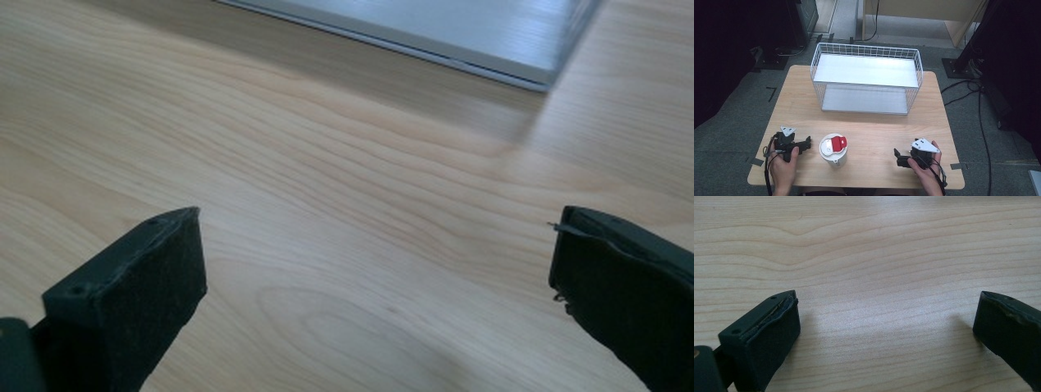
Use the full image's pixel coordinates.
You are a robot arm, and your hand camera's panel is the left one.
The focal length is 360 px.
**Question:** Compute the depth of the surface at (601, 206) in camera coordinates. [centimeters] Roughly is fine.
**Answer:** Its depth is about 19 cm.

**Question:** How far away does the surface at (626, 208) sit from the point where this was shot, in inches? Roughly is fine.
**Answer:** Roughly 7 in from the viewpoint.

